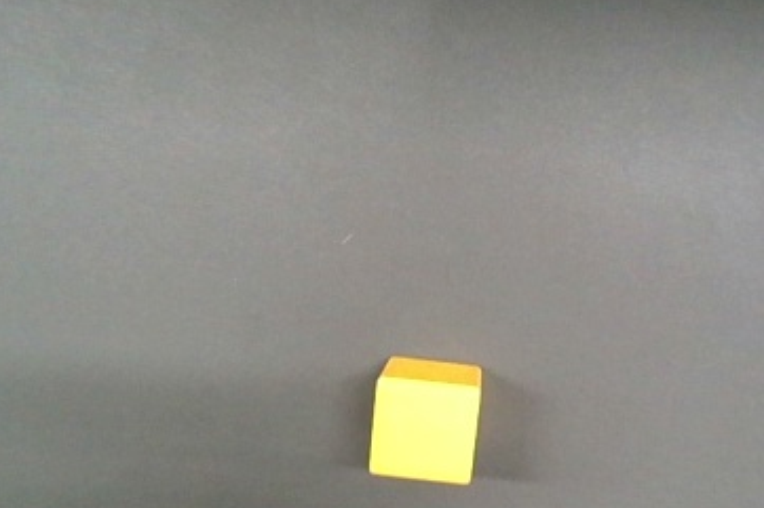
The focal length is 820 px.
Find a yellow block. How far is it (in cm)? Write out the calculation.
Location: (425, 428)
Endpoints: (418, 480), (432, 360)
Size in the image = √((432 − 418)² + (480 − 360)²) = 121 px
Physical size ≈ 6.2 cm
Distance from the camera = focal length × physical size ÷ size in the image = 820 × 6.2 ÷ 121 = 42.0 cm
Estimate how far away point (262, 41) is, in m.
0.419
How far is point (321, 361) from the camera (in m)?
0.445
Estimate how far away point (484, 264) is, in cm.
43.7
